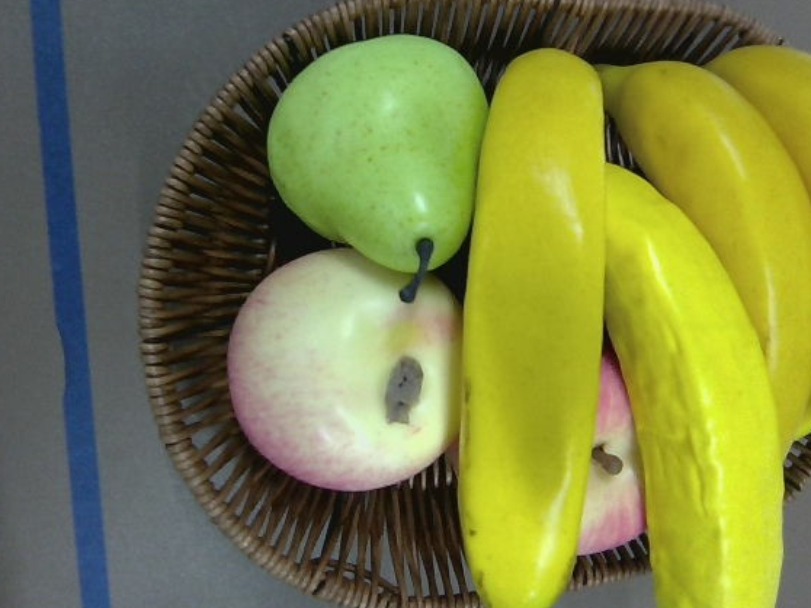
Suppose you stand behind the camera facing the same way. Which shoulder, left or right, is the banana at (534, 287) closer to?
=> right
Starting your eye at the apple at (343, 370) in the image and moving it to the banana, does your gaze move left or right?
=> right
